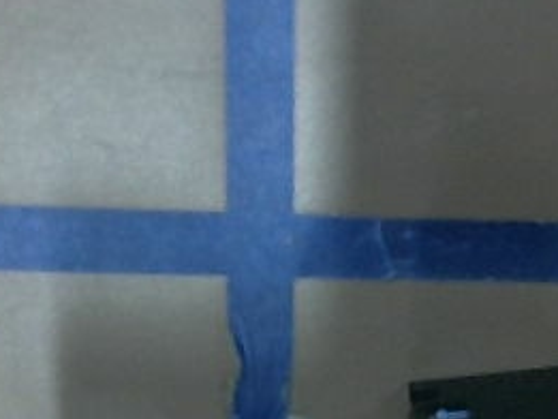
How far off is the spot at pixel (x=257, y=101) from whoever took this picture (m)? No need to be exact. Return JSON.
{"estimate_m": 0.15}

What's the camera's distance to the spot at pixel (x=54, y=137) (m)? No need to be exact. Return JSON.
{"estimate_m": 0.15}

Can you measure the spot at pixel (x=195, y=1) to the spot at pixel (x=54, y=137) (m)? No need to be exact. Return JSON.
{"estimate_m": 0.03}

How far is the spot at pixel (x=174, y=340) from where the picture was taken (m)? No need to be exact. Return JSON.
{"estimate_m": 0.16}

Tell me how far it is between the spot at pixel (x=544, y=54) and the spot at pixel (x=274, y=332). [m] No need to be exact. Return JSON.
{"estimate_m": 0.06}

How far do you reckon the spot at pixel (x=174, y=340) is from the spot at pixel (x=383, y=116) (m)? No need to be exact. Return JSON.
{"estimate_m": 0.05}

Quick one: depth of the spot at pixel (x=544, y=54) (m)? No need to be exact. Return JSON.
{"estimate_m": 0.14}

